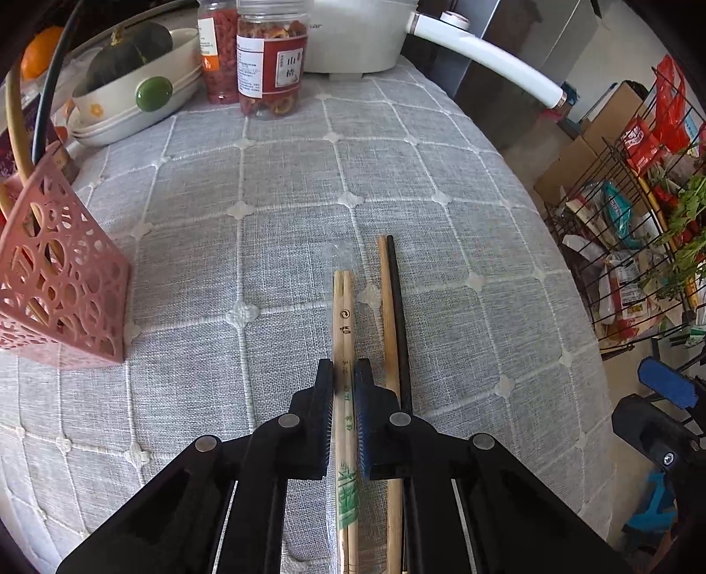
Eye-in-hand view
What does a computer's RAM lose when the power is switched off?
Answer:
The data stored in it
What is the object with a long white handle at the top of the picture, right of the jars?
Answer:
It looks like a white cooking pot with a long handle.
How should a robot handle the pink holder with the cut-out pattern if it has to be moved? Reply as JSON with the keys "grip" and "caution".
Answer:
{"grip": "hold it gently but firmly by its sides and keep it upright", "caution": "avoid tipping it, as the things standing inside could fall out"}
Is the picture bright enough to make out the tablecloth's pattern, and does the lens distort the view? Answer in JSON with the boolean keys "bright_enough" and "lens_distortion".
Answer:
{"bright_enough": true, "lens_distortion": true}
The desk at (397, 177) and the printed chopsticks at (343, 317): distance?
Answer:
0.122 metres.
